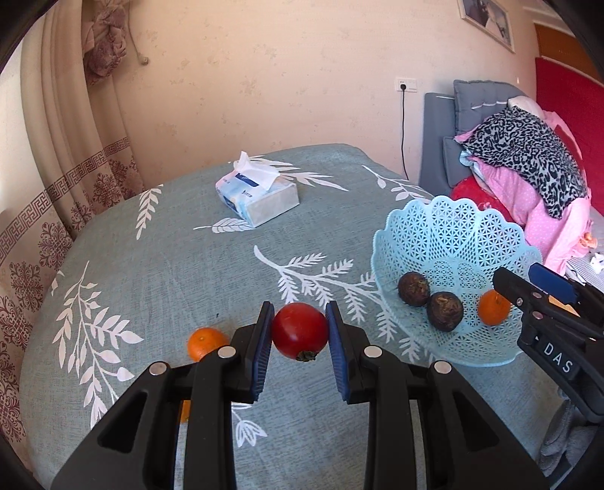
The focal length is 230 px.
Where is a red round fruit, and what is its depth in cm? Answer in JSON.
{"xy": [299, 330], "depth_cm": 9.8}
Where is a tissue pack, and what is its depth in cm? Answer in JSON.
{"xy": [260, 192], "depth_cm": 33.1}
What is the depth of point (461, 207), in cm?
24.6
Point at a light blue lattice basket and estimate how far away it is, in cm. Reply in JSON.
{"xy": [445, 211], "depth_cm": 25.7}
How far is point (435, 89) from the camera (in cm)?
108.3
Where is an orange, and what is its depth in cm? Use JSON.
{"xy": [492, 307], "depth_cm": 16.2}
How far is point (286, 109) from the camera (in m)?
0.984
